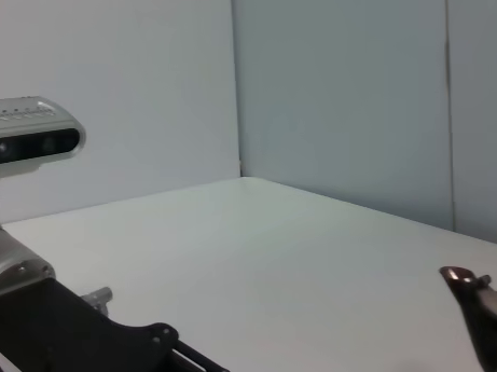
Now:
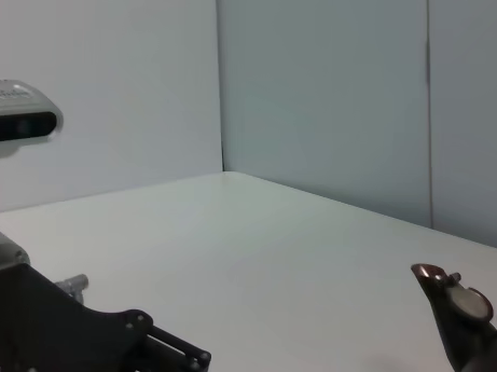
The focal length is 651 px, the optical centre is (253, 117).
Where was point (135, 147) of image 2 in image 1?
[152, 153]
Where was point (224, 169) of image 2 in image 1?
[242, 175]
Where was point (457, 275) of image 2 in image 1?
[487, 277]
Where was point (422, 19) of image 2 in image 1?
[440, 20]
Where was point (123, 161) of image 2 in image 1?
[141, 167]
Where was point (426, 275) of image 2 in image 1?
[455, 278]
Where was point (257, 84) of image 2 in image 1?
[273, 89]
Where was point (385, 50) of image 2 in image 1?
[403, 52]
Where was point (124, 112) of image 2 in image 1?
[141, 119]
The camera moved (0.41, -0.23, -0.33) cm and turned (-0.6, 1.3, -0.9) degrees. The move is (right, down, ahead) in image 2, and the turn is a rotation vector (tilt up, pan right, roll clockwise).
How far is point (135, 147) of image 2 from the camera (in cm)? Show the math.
Same point in image 1: (152, 153)
Lens distortion: small
Corrected for the turn = (152, 153) rotated by (0.6, -1.3, 0.9) degrees = (136, 145)
Disparity in y = 145 - 147 = -2 px, too small to triangulate
Depth ~ 93.8 cm
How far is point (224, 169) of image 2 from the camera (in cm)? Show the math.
Same point in image 1: (242, 175)
Lens distortion: small
Corrected for the turn = (242, 175) rotated by (0.6, -1.3, 0.9) degrees = (226, 168)
Disparity in x = 226 - 224 = 2 px, too small to triangulate
Depth ~ 103.8 cm
